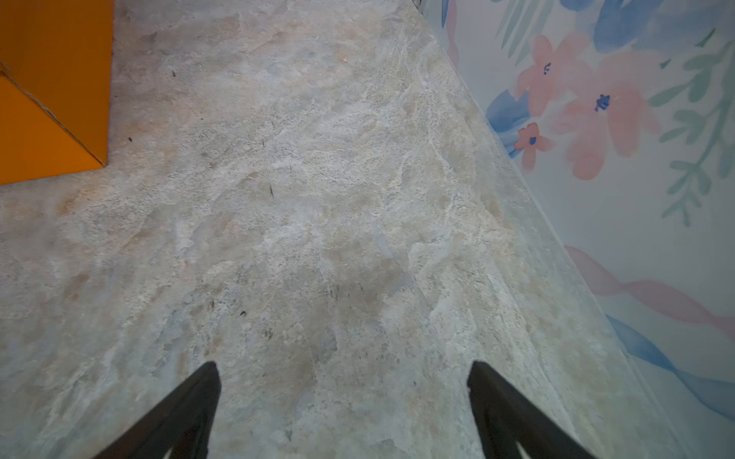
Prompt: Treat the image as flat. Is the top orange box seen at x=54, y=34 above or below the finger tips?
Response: In the image, the top orange box seen at x=54, y=34 is above the finger tips.

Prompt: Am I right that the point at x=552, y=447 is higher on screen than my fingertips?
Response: No.

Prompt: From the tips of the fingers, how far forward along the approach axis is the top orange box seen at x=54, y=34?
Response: The top orange box lies ahead of the gripper tips, along the gripper axis, by 6 in.

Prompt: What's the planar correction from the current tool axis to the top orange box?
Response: Relative to where the gripper currently aims, the top orange box lies 8 in to the left and 5 in up.

